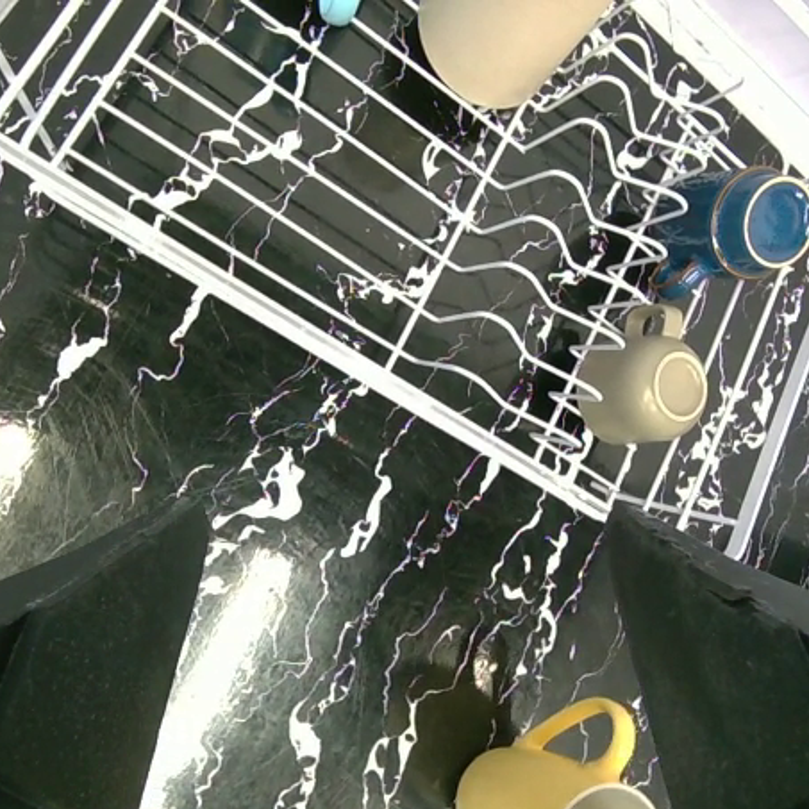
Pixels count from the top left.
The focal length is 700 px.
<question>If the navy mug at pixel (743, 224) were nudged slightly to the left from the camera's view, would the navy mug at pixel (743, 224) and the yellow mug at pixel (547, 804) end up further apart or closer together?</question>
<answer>closer together</answer>
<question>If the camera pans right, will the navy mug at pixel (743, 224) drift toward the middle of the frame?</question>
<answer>yes</answer>
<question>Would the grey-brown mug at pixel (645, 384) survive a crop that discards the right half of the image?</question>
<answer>no</answer>
